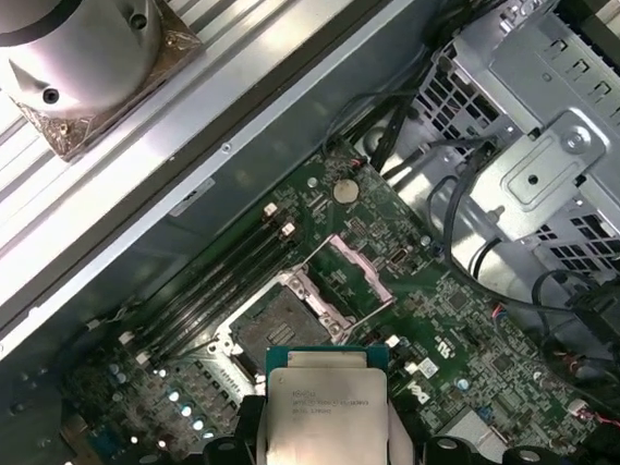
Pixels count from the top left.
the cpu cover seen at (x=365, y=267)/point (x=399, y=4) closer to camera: Point (x=399, y=4).
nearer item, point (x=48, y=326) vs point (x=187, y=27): Point (x=48, y=326).
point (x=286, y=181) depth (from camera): 34.9 cm.
